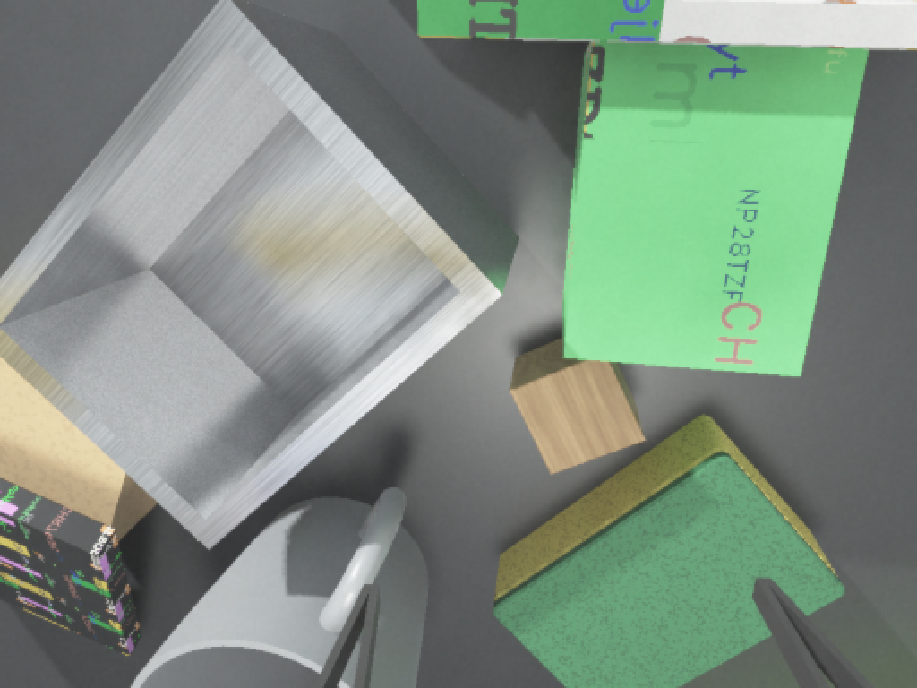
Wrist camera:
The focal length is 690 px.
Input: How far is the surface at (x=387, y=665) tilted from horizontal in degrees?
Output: 87
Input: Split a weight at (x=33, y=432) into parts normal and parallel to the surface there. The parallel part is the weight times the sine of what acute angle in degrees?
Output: 0
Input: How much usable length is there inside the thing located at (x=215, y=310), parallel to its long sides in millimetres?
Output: 113
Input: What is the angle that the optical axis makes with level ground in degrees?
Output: 70
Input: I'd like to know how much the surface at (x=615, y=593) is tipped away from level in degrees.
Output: 0
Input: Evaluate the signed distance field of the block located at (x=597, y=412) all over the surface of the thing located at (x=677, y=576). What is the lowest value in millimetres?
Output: 21
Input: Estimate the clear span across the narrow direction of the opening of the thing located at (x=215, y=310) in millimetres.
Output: 86
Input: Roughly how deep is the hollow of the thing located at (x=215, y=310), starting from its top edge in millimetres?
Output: 82
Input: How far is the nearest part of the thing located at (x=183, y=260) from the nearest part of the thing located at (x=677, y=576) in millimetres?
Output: 102
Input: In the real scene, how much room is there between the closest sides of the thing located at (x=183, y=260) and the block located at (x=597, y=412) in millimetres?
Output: 36
